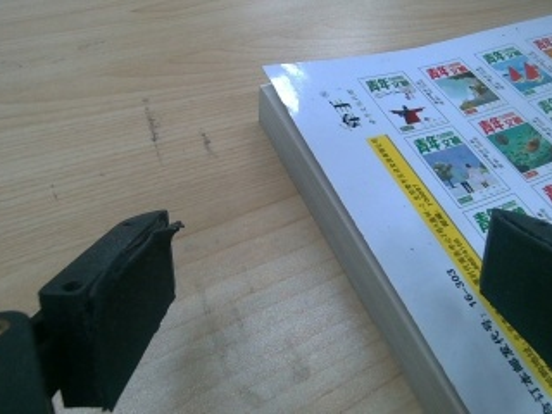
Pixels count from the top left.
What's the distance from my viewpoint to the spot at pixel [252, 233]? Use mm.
143 mm.
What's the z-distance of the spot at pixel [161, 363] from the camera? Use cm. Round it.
12 cm.
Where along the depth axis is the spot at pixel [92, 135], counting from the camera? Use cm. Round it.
17 cm.
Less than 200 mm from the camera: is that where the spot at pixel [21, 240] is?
Yes.
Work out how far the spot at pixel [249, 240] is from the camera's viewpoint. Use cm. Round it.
14 cm.
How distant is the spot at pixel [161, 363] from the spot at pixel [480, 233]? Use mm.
110 mm.
